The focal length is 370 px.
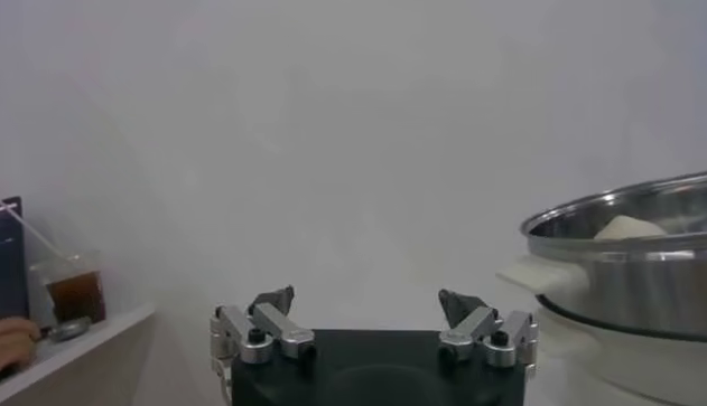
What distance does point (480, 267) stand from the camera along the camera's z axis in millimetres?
668

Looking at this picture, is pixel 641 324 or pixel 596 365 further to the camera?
pixel 596 365

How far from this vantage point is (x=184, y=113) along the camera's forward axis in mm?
668

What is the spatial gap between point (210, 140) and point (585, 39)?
687mm

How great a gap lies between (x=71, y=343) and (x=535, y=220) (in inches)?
25.78

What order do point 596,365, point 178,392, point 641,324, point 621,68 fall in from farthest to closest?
point 178,392
point 621,68
point 596,365
point 641,324

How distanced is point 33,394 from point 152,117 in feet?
1.91

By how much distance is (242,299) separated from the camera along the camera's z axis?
0.69m

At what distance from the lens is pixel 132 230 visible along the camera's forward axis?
686 millimetres

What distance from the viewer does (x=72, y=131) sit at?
67.7cm

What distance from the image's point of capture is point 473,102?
2.128 feet

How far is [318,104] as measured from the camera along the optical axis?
0.66 m

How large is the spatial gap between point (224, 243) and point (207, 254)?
0.04m

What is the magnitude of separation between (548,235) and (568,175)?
274 millimetres

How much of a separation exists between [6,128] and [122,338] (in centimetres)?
44.8

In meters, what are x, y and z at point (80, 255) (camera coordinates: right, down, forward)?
(-0.488, 0.094, 0.651)

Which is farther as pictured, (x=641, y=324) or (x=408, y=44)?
(x=408, y=44)

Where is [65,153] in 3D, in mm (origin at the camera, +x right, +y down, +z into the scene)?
(-536, -92, 680)

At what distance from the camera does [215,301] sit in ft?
2.27

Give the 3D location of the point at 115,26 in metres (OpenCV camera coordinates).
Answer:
(-0.431, -0.321, 0.663)

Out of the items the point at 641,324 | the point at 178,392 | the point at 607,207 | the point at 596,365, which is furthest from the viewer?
the point at 178,392

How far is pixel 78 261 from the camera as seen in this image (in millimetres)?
644

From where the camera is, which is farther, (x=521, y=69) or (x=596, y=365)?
(x=521, y=69)
